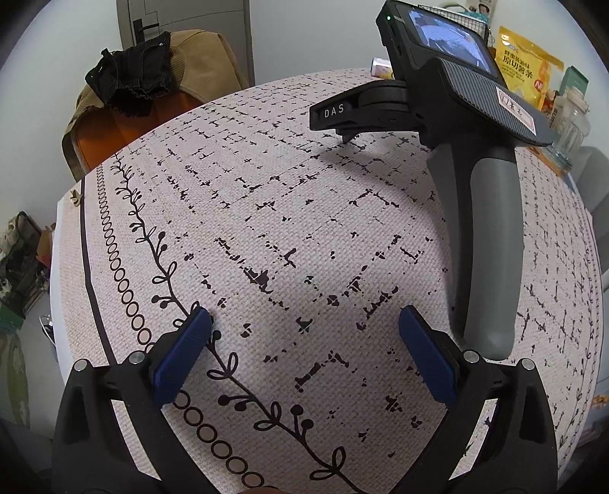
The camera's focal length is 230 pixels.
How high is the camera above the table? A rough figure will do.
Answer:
12cm
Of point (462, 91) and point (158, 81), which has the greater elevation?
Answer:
Point (462, 91)
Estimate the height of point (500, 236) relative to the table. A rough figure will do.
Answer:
6cm
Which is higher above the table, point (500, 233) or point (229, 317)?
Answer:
Point (500, 233)
